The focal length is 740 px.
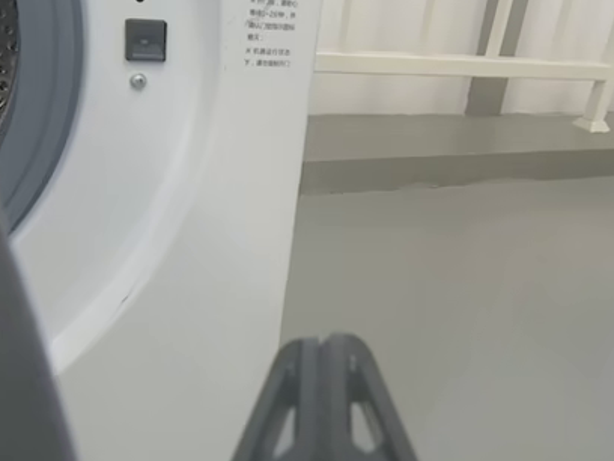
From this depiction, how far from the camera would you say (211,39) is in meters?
0.397

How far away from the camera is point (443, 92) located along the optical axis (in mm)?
1701

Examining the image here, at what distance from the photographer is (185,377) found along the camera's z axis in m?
0.487

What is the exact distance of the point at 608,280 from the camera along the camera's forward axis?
1.219 metres

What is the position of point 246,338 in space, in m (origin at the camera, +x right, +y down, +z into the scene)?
(-0.039, 0.072, 0.496)

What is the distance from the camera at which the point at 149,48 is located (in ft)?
1.295

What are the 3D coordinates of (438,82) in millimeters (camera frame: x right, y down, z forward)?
(298, -331, 1672)

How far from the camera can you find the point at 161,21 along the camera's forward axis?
0.390m

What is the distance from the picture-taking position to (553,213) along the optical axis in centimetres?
144.2

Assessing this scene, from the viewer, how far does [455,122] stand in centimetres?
167.2

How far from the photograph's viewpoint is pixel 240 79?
16.05 inches

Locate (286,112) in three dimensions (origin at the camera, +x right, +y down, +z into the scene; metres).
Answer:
(-0.011, -0.067, 0.430)
